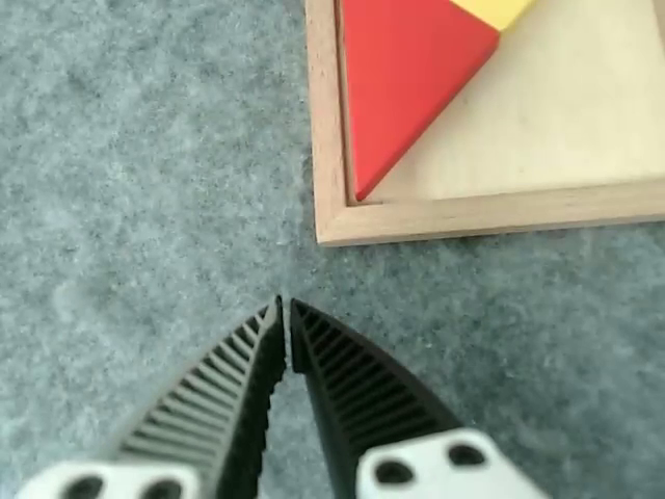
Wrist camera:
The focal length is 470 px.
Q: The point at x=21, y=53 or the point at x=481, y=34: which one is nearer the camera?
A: point at x=481, y=34
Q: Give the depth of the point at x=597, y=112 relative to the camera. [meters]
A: 0.132
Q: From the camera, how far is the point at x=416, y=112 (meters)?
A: 0.137
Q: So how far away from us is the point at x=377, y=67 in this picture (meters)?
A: 0.142
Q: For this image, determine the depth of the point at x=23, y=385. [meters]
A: 0.151
